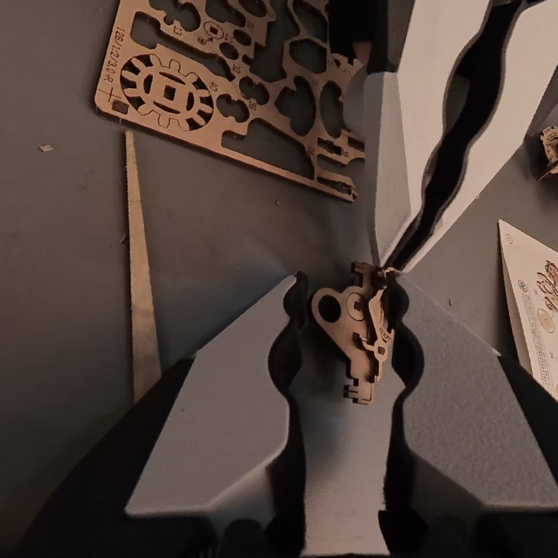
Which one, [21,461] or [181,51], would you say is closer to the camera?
[21,461]

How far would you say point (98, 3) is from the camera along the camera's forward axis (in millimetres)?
163

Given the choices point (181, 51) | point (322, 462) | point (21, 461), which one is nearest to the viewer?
point (21, 461)

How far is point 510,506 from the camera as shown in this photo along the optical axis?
54mm

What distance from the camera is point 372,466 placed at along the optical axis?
0.472 ft

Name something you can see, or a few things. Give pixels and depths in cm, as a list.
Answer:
- punched-out wooden sheet (211, 40): 17.5 cm

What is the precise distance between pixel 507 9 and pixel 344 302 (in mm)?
109

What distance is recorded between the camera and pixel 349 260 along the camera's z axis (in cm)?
17.2

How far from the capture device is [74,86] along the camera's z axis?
150 millimetres

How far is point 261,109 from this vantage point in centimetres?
17.3

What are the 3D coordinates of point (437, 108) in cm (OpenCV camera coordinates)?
(5.1, -5.3, 12.2)

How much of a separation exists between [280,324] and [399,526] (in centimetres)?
10.0

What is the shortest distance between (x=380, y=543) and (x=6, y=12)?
0.705 ft

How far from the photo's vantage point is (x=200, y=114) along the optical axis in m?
0.164

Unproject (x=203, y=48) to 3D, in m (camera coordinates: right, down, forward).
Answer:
(-0.026, -0.088, 0.171)

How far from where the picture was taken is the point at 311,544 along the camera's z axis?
12.7cm

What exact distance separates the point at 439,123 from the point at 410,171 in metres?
0.017
